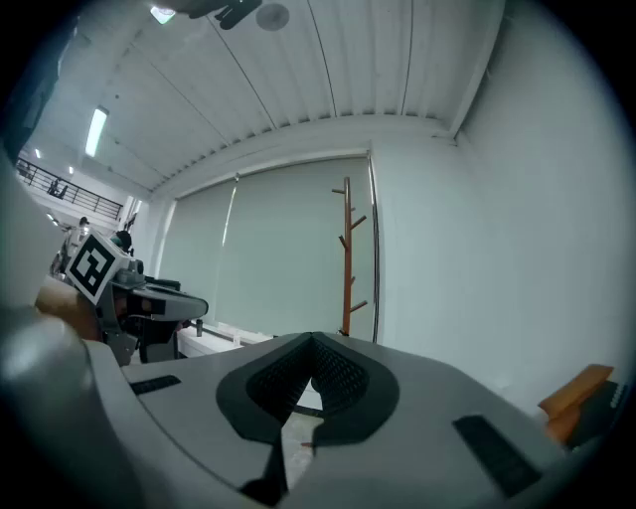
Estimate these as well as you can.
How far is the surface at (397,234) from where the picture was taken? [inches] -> 41.1 inches
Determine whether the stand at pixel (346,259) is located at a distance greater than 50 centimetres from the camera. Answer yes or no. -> yes
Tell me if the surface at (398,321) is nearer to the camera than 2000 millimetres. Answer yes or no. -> yes
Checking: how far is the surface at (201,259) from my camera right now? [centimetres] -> 177.3 centimetres
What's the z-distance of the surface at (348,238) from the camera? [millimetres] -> 695 millimetres
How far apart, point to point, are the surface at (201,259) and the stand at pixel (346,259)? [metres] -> 2.049 metres
